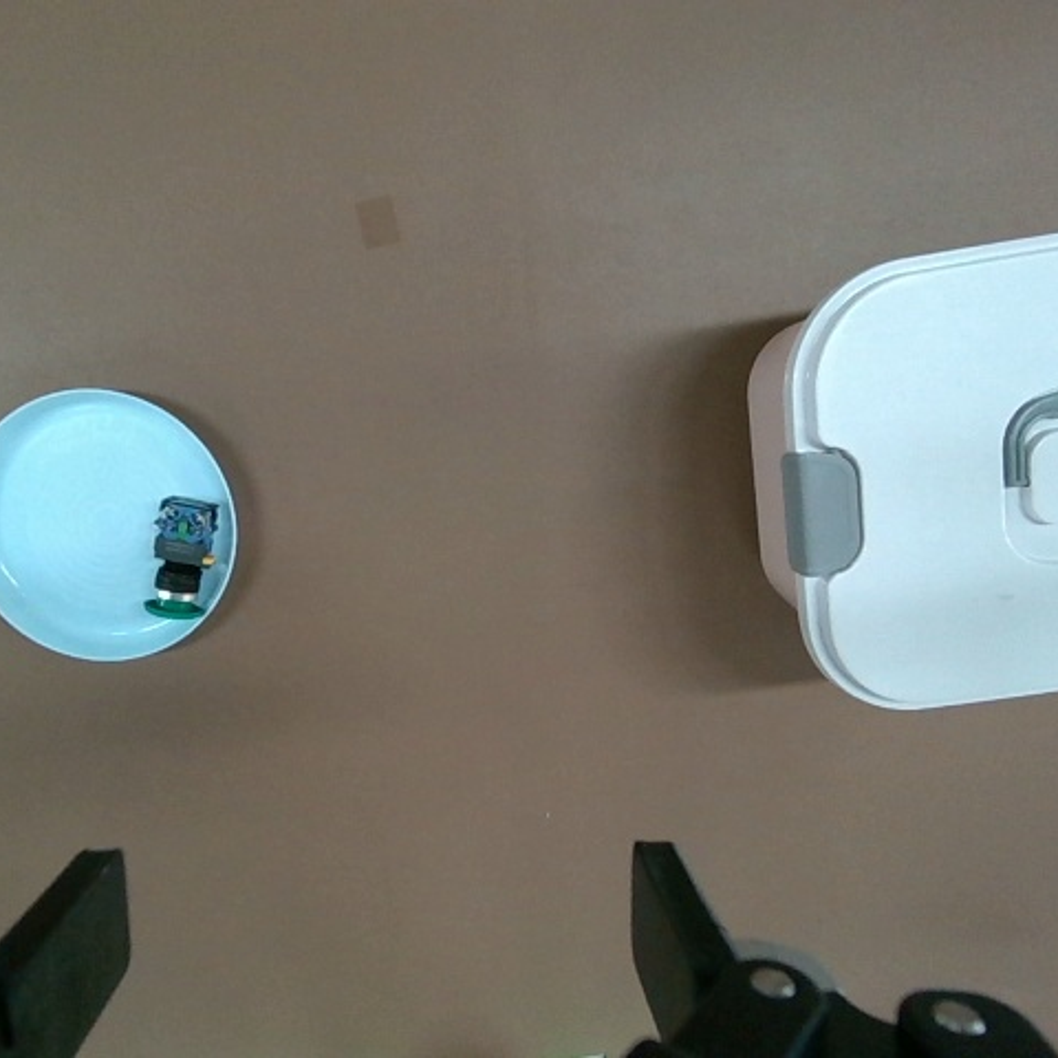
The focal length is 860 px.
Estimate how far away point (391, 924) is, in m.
0.648
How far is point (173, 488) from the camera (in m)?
0.583
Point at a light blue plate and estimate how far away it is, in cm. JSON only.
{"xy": [58, 530], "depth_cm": 58.9}
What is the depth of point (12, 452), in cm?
57.6
